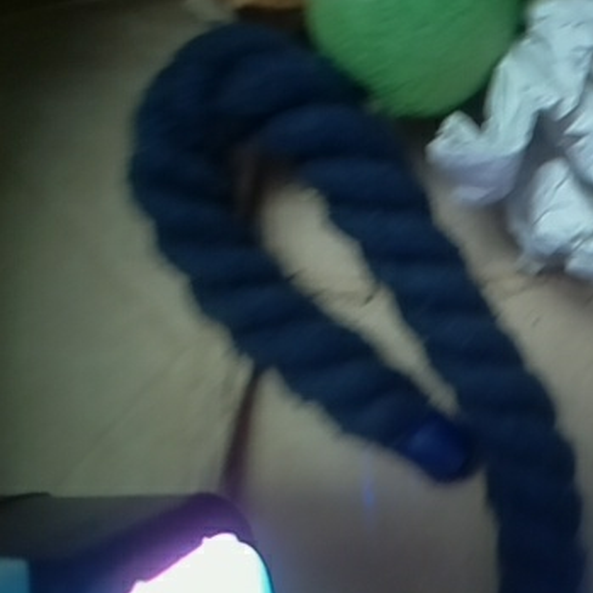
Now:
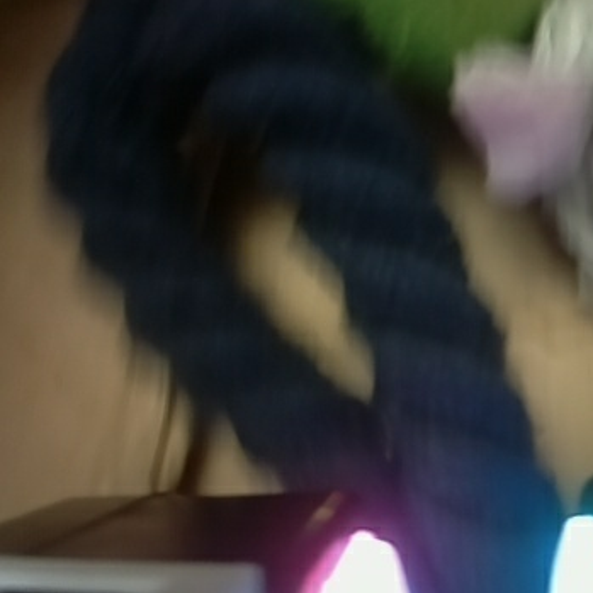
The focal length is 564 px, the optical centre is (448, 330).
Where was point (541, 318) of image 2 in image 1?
[496, 275]
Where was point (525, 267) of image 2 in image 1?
[487, 239]
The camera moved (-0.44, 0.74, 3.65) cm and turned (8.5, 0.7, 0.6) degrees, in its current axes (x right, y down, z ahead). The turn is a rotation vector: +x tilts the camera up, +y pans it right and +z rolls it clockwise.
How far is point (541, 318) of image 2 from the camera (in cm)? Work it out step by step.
In image 1: (496, 275)
Lens distortion: small
With the camera's turn undone = (496, 275) rotated by (-8.5, -0.7, -0.6) degrees = (489, 358)
Disparity in x = 489 - 541 = -52 px
Pixels from centre = 489 - 448 = 41 px
Depth = (focal length * move right - pixels from centre * move ahead) / disparity = (564 * (-0.44) - 41 * 3.65) / (-52) = (-248.16 - 149.65) / (-52) = -397.81 / (-52) = 7.7 cm
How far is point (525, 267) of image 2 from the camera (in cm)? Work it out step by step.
In image 1: (487, 239)
Lens distortion: small
With the camera's turn undone = (487, 239) rotated by (-8.5, -0.7, -0.6) degrees = (479, 323)
Disparity in y = 323 - 267 = 56 px
Pixels from centre = 323 - 330 = -7 px
Depth = (focal length * move down - pixels from centre * move ahead) / disparity = (564 * 0.74 - (-7) * 3.65) / 56 = (417.36 - (-25.55)) / 56 = 442.91 / 56 = 7.9 cm
